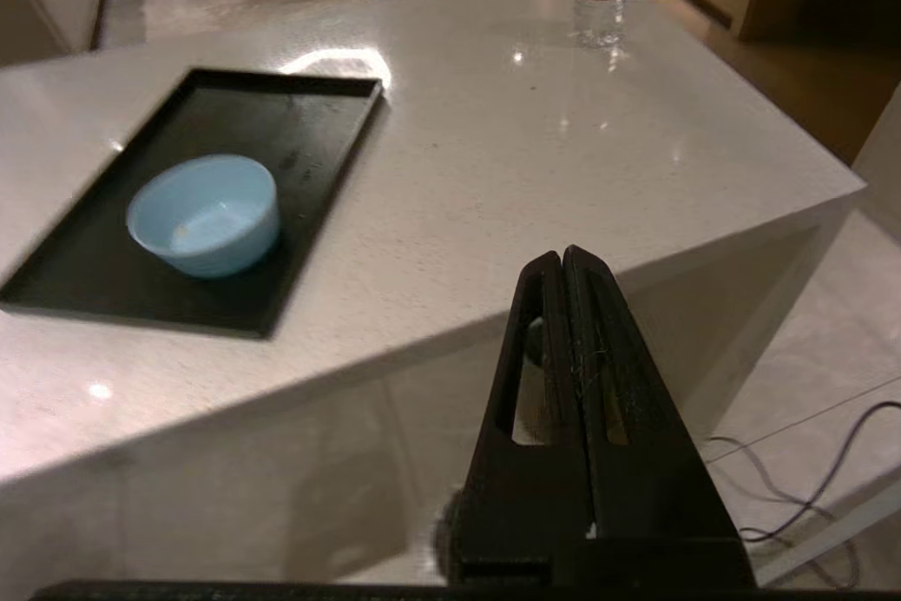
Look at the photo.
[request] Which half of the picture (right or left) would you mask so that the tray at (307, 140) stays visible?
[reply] right
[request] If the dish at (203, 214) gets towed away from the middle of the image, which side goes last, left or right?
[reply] right
